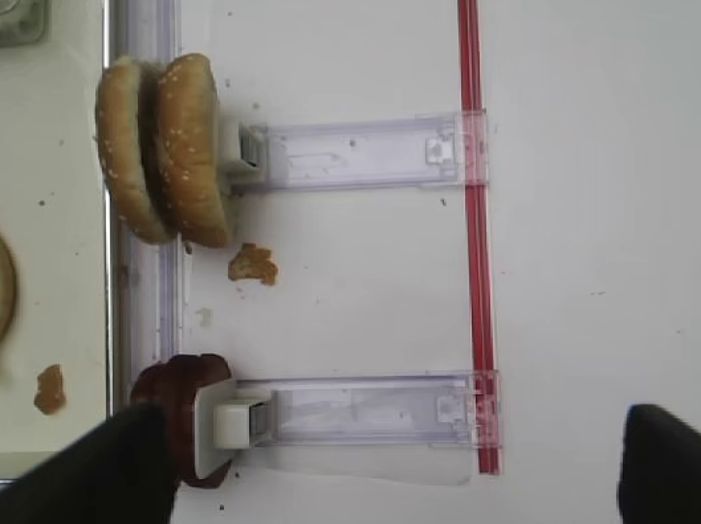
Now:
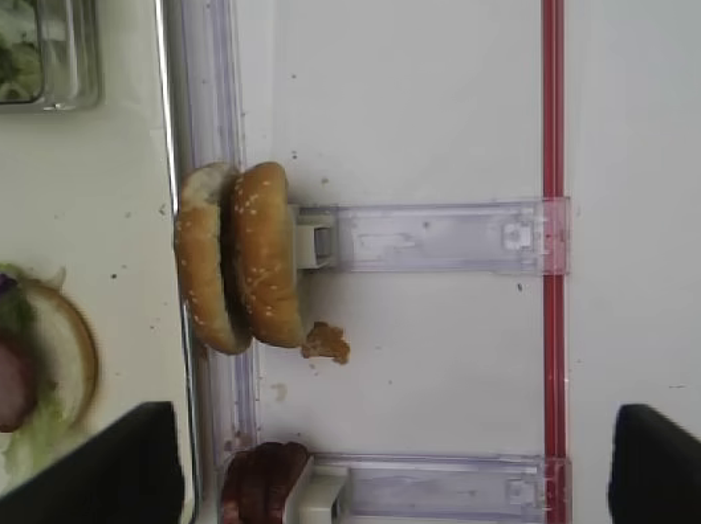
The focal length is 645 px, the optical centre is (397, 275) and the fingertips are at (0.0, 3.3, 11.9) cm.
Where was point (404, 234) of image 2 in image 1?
[331, 154]
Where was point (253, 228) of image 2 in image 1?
[174, 93]
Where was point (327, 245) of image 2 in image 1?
[255, 156]
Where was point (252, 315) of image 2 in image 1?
[169, 184]
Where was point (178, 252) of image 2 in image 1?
[97, 105]
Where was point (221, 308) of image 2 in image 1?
[136, 161]
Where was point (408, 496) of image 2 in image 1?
[335, 422]
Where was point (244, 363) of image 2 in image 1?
[169, 288]
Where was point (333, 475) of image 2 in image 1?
[256, 396]
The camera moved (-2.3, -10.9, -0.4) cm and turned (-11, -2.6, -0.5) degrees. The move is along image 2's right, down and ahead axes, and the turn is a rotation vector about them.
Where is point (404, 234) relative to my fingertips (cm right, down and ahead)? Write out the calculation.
In image 1: (331, 154)
Lens distortion: small
With the camera's turn undone = (331, 154) rotated by (11, 2.6, 0.5) degrees = (359, 20)
Disparity in y = 20 - 234 = -214 px
Pixels from centre = 20 - 275 = -255 px
Depth = (focal length * move down - pixels from centre * move ahead) / disparity = (645 * (-10.9) - (-255) * (-0.4)) / (-214) = (-7030.5 - 102) / (-214) = -7132.5 / (-214) = 33.3 cm
Right of the camera = (x - centre x) * depth / focal length = (404 - 397) * 33.3 / 645 = 0.4 cm
Down from the camera = (y - centre y) * depth / focal length = (234 - 275) * 33.3 / 645 = -2.1 cm
Offset = (right, down, depth) - fingertips = (0.4, -2.1, 33.3) - (0.0, 3.3, 11.9) = (0.4, -5.4, 21.4) cm
Between the fingers? no
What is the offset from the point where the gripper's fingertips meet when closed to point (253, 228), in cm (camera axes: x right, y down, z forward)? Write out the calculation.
In image 1: (174, 93)
Lens distortion: small
With the camera's turn undone = (174, 93) rotated by (11, 2.6, 0.5) degrees = (193, -48)
Disparity in y = -48 - 228 = -276 px
Pixels from centre = -48 - 275 = -323 px
Depth = (focal length * move down - pixels from centre * move ahead) / disparity = (645 * (-10.9) - (-323) * (-0.4)) / (-276) = (-7030.5 - 129.2) / (-276) = -7159.7 / (-276) = 25.9 cm
Right of the camera = (x - centre x) * depth / focal length = (253 - 397) * 25.9 / 645 = -5.8 cm
Down from the camera = (y - centre y) * depth / focal length = (228 - 275) * 25.9 / 645 = -1.9 cm
Offset = (right, down, depth) - fingertips = (-5.8, -1.9, 25.9) - (0.0, 3.3, 11.9) = (-5.8, -5.2, 14.0) cm
Between the fingers? no
